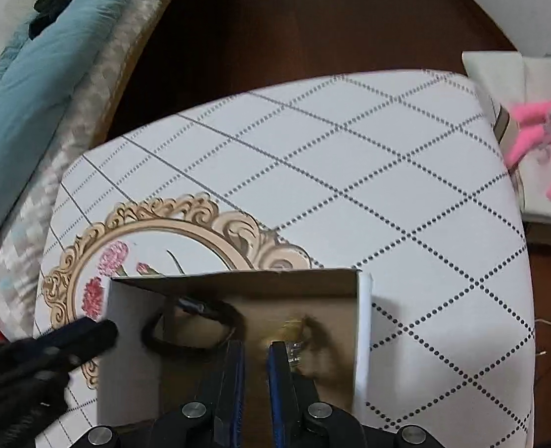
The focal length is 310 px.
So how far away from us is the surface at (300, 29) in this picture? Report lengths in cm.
102.5 centimetres
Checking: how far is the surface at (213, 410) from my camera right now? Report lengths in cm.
7.0 centimetres
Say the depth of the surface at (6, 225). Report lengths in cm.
38.6 centimetres
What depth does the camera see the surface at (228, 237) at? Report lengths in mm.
263 millimetres
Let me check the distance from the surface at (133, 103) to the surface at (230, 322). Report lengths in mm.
1277 millimetres
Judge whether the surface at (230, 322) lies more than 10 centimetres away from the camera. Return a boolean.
true
